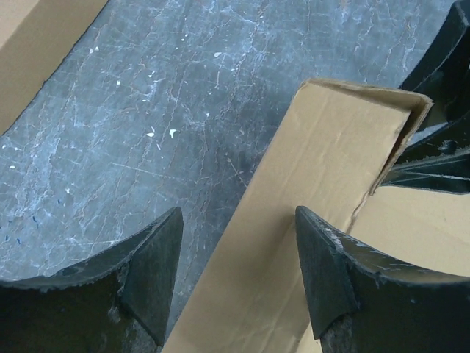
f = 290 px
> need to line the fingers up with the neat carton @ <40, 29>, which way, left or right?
left
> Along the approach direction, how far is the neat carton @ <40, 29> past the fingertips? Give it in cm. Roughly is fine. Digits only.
23
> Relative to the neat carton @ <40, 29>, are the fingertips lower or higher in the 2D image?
lower
